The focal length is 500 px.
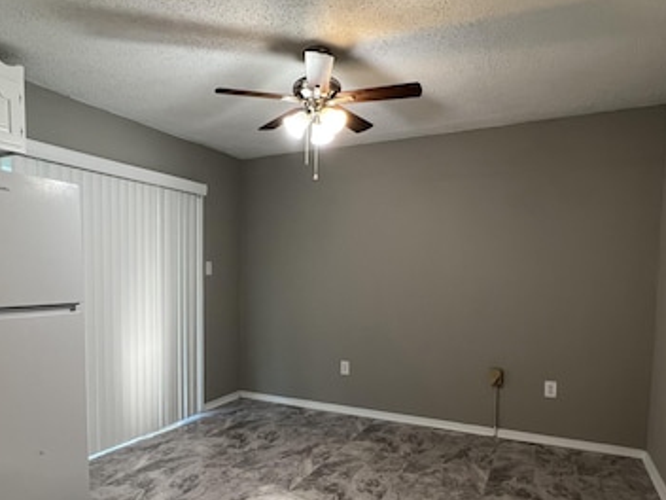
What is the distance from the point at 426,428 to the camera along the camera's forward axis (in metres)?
4.08

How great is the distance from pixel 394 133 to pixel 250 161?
1479mm

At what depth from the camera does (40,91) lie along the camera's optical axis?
3009 millimetres

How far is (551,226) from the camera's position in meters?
3.90

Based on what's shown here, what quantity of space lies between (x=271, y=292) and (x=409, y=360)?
146 centimetres

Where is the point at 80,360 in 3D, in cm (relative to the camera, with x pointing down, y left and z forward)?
(56, 128, 236)

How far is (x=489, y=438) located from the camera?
3884mm

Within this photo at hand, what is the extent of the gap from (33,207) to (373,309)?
9.53 ft

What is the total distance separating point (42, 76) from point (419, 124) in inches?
101

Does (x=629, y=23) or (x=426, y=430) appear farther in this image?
(x=426, y=430)

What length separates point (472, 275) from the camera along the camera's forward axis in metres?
4.09

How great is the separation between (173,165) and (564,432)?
144 inches

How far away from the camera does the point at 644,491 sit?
300 cm

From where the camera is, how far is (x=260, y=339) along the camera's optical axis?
4.83m

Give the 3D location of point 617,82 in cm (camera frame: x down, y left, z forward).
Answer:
(-94, -164, 327)

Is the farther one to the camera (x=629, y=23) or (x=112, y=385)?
(x=112, y=385)

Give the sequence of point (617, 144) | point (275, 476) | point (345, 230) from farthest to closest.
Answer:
point (345, 230), point (617, 144), point (275, 476)

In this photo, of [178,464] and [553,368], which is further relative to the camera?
[553,368]

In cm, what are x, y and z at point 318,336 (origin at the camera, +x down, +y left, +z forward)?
(82, 15, 458)

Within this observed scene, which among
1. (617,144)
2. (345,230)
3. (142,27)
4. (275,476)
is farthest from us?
(345,230)

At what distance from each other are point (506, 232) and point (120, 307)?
9.72ft

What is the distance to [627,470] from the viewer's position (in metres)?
3.32

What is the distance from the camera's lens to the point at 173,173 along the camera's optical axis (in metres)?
4.08
